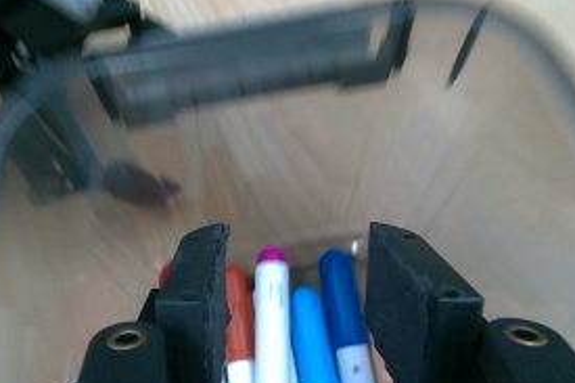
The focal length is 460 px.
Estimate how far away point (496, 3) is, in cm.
30.2
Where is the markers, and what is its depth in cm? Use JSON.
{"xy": [270, 333], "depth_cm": 19.4}
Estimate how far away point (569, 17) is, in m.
0.293
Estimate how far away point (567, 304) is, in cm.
12.5
